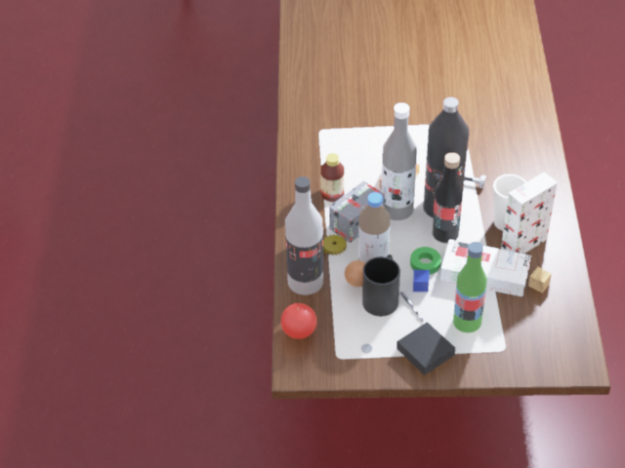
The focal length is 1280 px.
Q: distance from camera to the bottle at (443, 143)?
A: 2.69 metres
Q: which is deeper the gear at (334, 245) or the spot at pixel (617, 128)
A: the spot at pixel (617, 128)
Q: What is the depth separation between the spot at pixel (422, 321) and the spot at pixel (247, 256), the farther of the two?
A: 0.96 metres
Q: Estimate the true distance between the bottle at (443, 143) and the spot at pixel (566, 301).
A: 0.42 metres
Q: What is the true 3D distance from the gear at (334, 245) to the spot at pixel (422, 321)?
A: 0.28 metres
